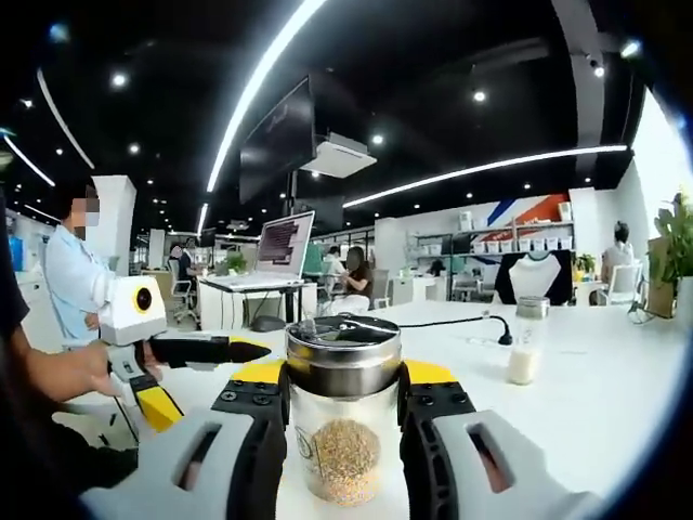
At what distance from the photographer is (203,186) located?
14.746 ft

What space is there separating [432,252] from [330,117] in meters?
3.943

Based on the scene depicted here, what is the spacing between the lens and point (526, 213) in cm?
371.7

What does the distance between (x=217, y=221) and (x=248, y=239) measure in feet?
3.833

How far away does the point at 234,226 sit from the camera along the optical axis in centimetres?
591.1

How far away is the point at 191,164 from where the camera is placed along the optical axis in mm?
3497

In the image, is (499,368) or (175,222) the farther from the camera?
(175,222)

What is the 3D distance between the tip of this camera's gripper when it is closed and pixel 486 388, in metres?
0.240

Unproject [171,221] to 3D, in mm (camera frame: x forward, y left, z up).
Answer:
(5586, 5366, 1175)

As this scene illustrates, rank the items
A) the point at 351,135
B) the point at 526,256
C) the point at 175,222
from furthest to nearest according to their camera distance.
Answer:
1. the point at 175,222
2. the point at 351,135
3. the point at 526,256

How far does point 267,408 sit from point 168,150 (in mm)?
4689

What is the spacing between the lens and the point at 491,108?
6.722ft

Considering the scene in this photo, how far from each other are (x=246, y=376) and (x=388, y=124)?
3.482 meters

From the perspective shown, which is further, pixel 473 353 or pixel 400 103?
pixel 400 103

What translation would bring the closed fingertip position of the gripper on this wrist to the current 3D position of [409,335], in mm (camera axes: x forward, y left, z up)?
(400, -151, -132)

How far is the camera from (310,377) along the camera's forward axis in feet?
0.268

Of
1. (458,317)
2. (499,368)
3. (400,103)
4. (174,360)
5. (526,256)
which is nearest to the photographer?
(174,360)

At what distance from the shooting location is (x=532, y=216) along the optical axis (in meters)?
3.600

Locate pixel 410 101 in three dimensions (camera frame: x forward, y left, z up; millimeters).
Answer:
(2304, -848, 2000)

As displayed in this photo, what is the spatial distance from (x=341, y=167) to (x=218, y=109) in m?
2.093

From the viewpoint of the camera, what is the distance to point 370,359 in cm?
8.1

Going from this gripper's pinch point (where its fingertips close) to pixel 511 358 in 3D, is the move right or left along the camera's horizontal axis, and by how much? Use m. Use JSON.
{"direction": "right", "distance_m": 0.228}

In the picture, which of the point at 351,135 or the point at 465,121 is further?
the point at 351,135

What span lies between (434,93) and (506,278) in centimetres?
239.0

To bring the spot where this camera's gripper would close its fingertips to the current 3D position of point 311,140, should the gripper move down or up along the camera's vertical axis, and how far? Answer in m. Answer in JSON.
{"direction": "up", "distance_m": 0.408}

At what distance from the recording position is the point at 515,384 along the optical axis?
0.704 ft

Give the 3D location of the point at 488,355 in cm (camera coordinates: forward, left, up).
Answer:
(33.6, -27.0, -18.0)
